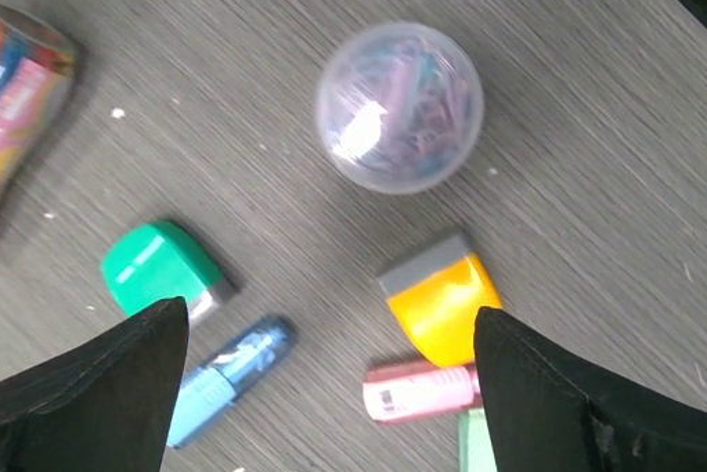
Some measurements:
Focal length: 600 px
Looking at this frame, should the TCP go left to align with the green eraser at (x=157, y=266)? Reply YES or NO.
YES
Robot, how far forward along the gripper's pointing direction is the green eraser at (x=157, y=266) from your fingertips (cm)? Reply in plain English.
8.1 centimeters or so.
